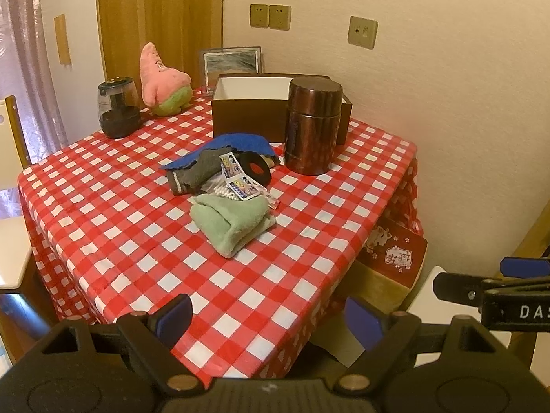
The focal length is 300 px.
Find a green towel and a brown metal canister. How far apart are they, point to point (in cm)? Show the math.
Green towel: pixel (230, 224), depth ~ 43.6 cm
Brown metal canister: pixel (315, 100), depth ~ 51.3 cm
Difference across the image ~ 27.6 cm
Depth difference = 51.3 - 43.6 = 7.7 cm
Distance = sqrt(difference across the image**2 + depth difference**2) = sqrt(27.6**2 + 7.7**2) = 28.7 cm
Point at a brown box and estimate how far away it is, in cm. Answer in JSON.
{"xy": [247, 103], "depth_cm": 63.8}
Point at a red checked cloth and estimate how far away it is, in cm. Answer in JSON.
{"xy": [119, 245], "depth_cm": 45.4}
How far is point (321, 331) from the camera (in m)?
1.039
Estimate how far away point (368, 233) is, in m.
0.519
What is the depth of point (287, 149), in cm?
61.8
